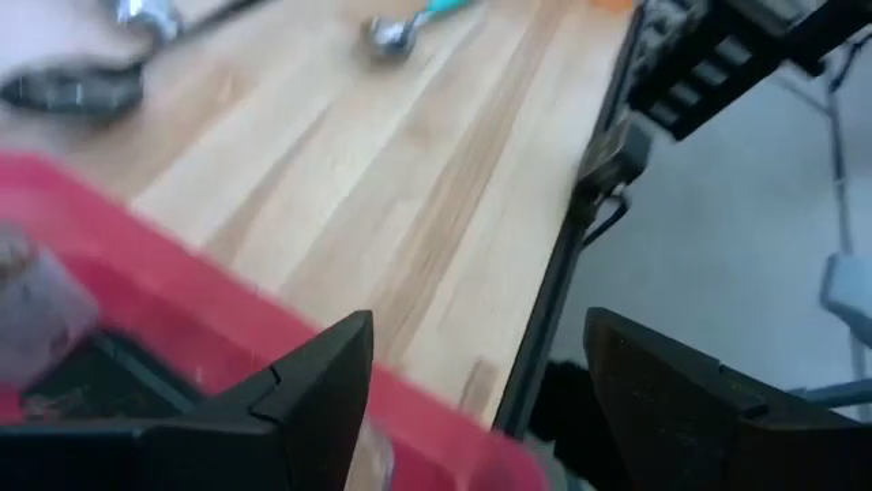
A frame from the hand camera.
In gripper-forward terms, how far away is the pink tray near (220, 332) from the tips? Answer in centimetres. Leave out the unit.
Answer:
9
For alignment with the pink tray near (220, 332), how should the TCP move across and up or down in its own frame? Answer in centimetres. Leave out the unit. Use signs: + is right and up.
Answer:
[-12, -6]
